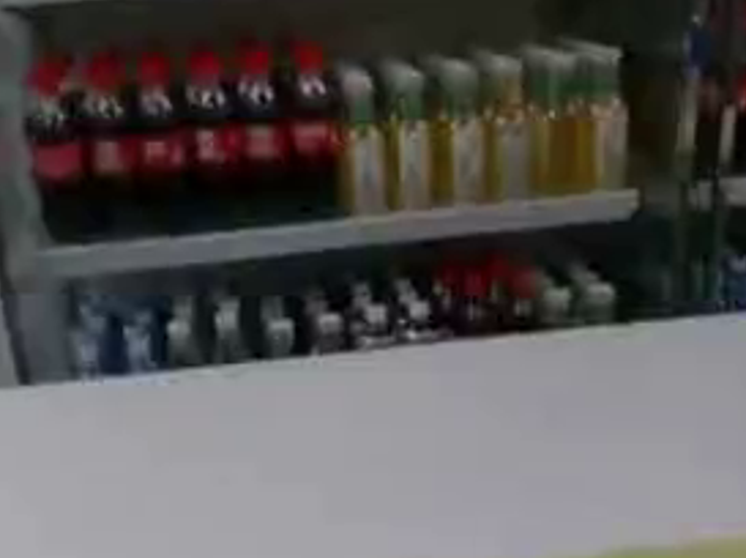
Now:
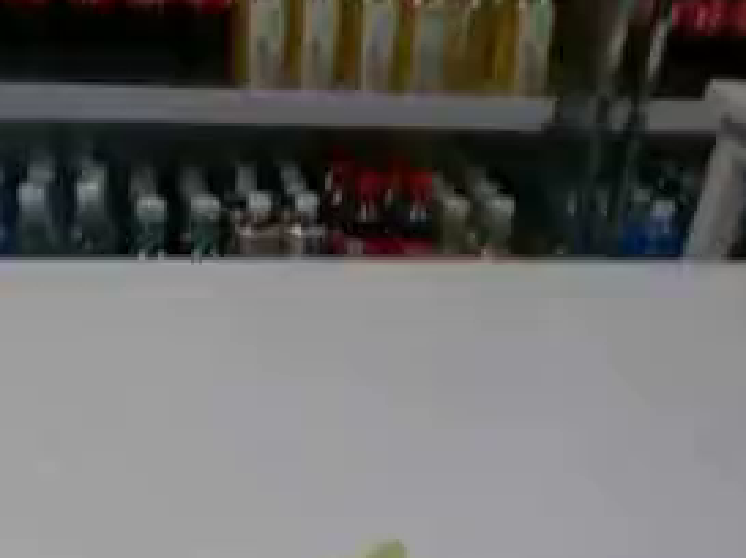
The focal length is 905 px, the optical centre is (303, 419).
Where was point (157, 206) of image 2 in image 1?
[285, 327]
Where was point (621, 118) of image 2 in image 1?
[705, 198]
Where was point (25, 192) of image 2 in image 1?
[173, 328]
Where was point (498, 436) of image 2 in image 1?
[575, 458]
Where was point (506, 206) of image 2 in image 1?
[606, 290]
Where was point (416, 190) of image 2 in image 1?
[518, 285]
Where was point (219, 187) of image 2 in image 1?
[339, 304]
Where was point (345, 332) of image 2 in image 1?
[449, 395]
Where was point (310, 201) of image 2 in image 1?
[421, 307]
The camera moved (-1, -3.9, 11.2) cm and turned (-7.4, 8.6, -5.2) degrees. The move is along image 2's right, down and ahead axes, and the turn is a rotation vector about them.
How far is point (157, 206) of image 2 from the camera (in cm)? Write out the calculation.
Same point in image 1: (285, 327)
Lens distortion: small
With the camera's turn undone = (285, 327) rotated by (7.4, -8.6, 5.2) degrees = (160, 197)
Disparity in y = 197 - 206 = -9 px, too small to triangulate
Estimated depth ≈ 121.4 cm
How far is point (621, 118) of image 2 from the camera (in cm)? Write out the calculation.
Same point in image 1: (705, 198)
Lens distortion: small
With the camera's turn undone = (705, 198) rotated by (7.4, -8.6, 5.2) degrees = (586, 117)
Disparity in x = 586 - 621 = -35 px
Pixels from centre = 586 - 303 = 283 px
Depth = (focal length * move right - pixels from centre * move ahead) / disparity = (905 * (-1) - 283 * 11.2) / (-35) = (-905 - 3169.6) / (-35) = -4074.6 / (-35) = 116.4 cm
